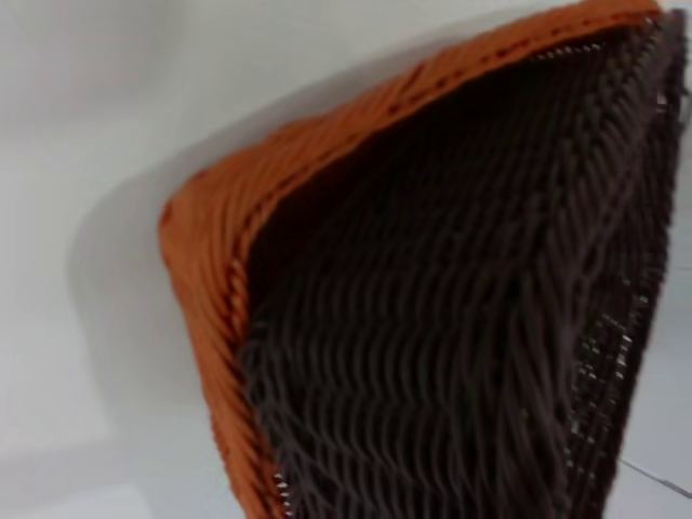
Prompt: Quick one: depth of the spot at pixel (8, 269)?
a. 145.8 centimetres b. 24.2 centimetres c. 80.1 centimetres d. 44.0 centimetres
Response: b

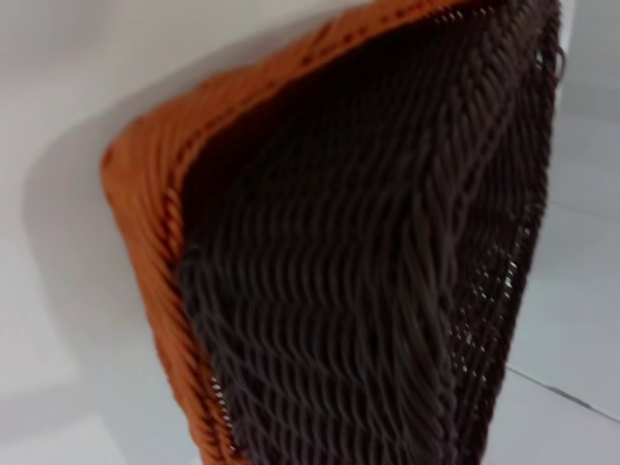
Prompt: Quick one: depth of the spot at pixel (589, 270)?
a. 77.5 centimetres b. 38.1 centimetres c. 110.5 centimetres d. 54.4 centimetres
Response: a

